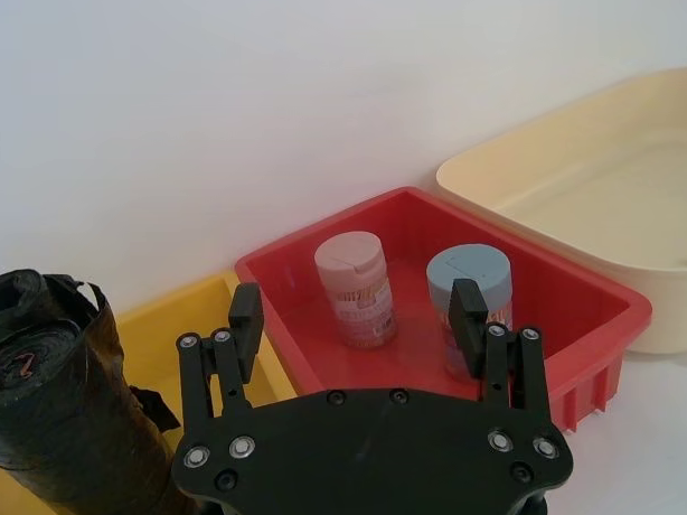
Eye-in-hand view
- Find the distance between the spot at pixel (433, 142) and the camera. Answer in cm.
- about 43.3 cm
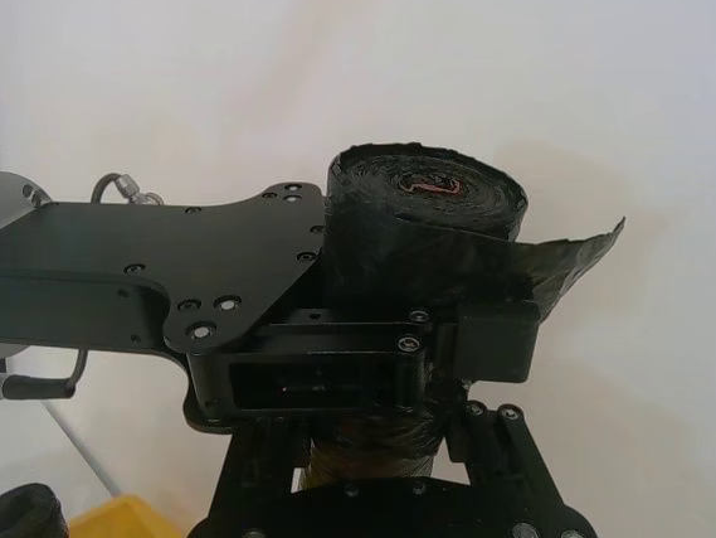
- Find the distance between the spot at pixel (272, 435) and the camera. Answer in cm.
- about 13.7 cm
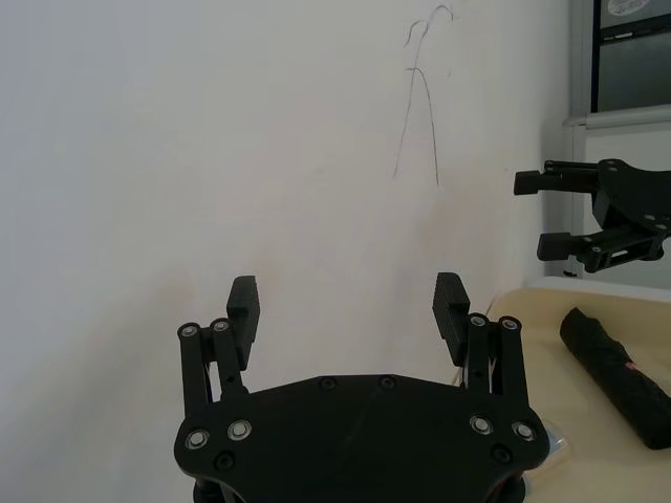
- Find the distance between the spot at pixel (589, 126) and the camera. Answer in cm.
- about 74.8 cm
